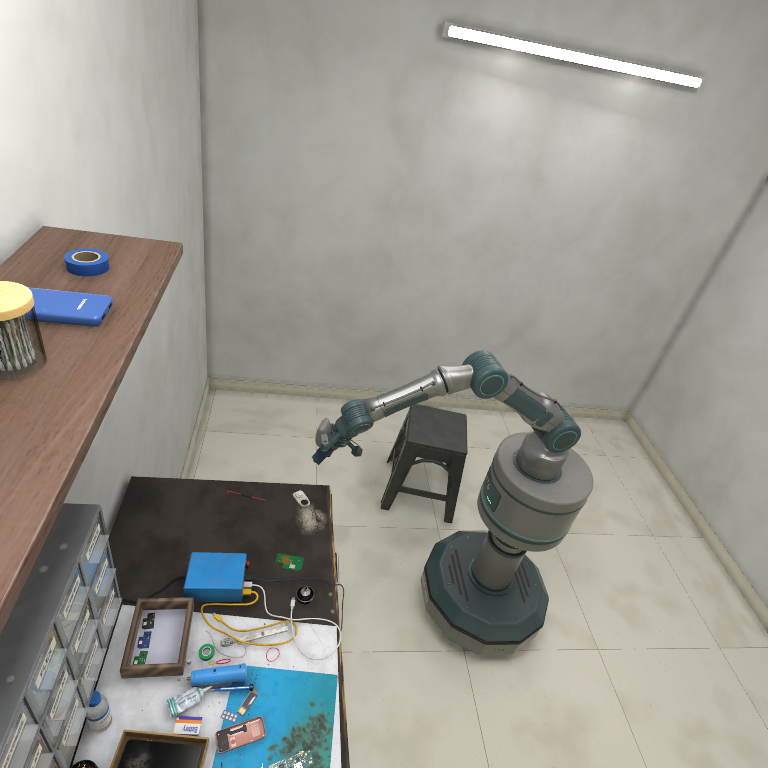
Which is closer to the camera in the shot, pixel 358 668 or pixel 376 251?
pixel 358 668

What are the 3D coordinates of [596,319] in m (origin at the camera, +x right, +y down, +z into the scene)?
(1.250, -0.380, 3.141)

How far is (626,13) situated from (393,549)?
2.519 meters

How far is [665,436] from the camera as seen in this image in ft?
10.732

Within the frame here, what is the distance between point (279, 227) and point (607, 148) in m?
1.619

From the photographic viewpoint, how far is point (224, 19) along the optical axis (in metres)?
2.096

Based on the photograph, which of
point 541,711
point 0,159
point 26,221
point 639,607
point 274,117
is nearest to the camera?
point 0,159

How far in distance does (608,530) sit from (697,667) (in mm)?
714

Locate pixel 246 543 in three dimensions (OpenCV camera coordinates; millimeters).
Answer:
(-389, 452, 1512)

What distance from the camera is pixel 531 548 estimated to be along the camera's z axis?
185.9 cm

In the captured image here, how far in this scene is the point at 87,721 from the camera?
3.633 feet

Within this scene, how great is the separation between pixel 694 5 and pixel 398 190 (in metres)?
1.424

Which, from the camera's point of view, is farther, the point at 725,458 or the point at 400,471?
the point at 725,458

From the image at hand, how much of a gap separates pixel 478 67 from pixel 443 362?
154.6cm

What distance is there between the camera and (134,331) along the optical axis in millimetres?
750

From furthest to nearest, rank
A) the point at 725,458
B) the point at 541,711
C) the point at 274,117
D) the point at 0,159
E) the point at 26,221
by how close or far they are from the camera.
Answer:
the point at 725,458 > the point at 274,117 > the point at 541,711 > the point at 26,221 > the point at 0,159

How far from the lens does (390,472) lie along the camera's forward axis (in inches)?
113.71

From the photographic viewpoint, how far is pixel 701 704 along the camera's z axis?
2.163m

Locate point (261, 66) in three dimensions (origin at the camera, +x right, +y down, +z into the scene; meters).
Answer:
(-0.506, -1.311, 2.204)

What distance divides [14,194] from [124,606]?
3.162ft

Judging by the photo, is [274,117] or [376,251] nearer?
[274,117]

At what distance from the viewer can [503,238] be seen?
2773mm

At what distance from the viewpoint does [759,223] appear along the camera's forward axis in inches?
107.44
